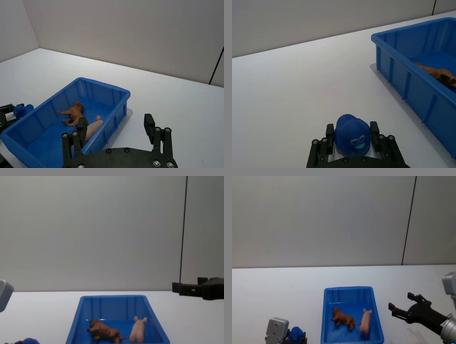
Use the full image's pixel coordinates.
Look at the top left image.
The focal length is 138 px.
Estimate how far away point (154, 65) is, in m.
0.534
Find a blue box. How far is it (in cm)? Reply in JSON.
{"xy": [105, 88], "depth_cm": 37.6}
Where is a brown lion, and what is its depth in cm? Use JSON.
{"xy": [72, 113], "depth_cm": 35.6}
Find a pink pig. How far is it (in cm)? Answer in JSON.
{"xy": [91, 129], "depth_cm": 29.1}
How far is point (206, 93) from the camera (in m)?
0.417
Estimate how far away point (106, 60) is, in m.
0.648
